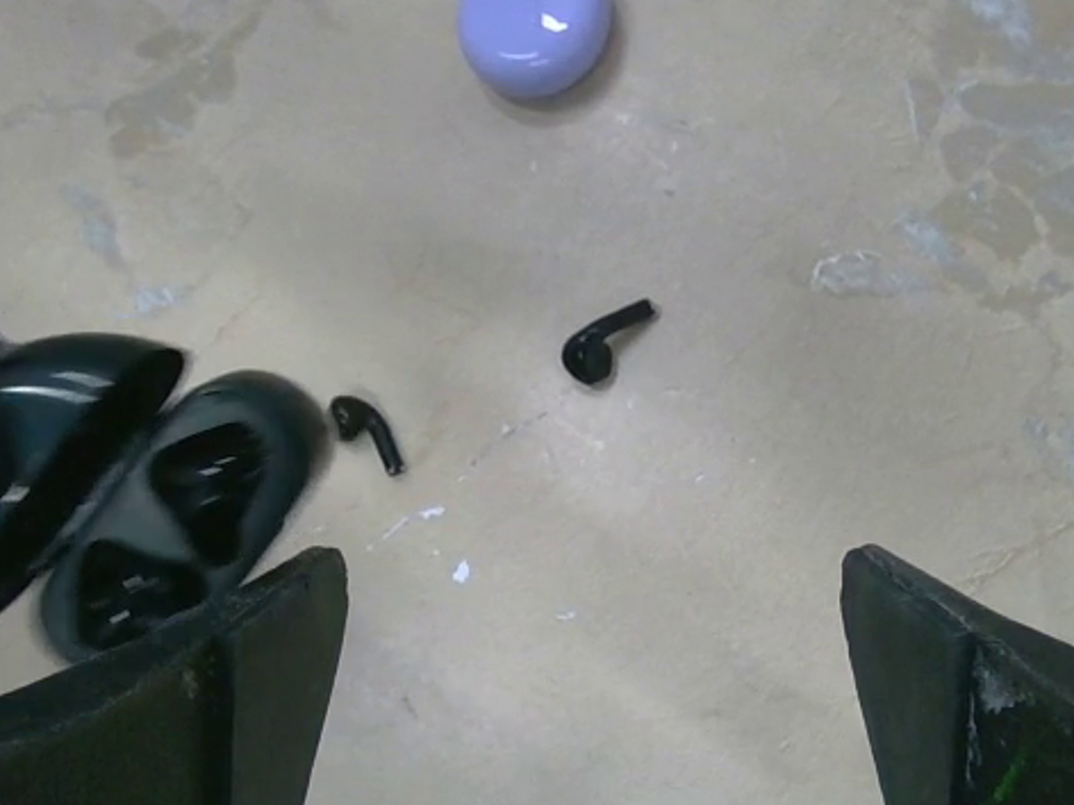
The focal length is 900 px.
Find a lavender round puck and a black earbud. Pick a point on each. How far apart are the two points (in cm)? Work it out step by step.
Lavender round puck: at (535, 10), depth ≈ 27.2 cm
Black earbud: at (588, 355), depth ≈ 27.1 cm
Offset across the image ≈ 10.7 cm
Depth offset = 27.2 - 27.1 = 0.1 cm
Total distance = sqrt(offset across the image^2 + depth offset^2) = sqrt(10.7^2 + 0.1^2) = 10.7 cm
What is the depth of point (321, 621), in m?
0.137
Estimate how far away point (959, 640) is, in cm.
10.2
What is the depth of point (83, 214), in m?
0.334
